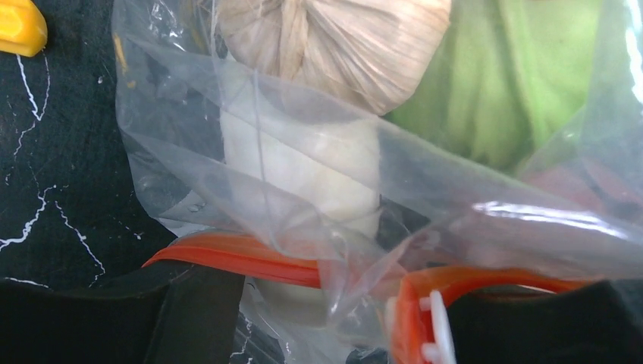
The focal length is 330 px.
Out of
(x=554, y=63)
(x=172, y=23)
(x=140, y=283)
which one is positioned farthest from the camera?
(x=554, y=63)

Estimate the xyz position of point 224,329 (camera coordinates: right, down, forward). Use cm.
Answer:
(-2.9, 4.6, 10.3)

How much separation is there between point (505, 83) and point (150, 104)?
0.492 ft

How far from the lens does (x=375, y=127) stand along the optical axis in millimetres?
133

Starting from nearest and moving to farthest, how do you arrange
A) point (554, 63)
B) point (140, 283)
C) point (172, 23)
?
point (140, 283), point (172, 23), point (554, 63)

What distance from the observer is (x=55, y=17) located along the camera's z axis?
115 mm

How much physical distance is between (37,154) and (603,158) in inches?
9.82

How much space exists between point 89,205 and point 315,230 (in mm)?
96

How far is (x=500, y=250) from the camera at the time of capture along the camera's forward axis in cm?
13.5

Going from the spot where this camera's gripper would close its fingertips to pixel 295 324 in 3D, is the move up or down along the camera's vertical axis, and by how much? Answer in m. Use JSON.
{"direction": "down", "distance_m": 0.048}

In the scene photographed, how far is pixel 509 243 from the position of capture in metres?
0.136

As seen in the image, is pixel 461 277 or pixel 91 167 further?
pixel 91 167

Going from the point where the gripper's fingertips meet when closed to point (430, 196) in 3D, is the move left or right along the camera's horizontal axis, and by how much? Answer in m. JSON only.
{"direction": "right", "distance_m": 0.049}

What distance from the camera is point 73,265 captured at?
141mm

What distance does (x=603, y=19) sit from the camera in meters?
0.142

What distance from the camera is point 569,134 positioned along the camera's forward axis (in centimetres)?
15.4

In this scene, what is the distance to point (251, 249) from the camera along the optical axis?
10.9 centimetres

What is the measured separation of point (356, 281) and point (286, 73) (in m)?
0.085

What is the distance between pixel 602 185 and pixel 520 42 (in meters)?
0.083

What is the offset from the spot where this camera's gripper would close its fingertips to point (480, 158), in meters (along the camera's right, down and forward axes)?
(0.080, -0.030, 0.003)

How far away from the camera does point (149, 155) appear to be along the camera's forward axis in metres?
0.132

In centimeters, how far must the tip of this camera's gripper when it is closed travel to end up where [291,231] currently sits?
3.2

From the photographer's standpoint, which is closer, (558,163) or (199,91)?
(199,91)

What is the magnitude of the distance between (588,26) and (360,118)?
111 mm

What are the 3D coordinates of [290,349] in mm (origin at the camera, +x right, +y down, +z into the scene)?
(-13, 87, 171)

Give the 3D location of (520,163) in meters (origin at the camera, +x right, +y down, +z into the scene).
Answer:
(0.098, -0.010, 0.155)

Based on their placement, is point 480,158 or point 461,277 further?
point 480,158
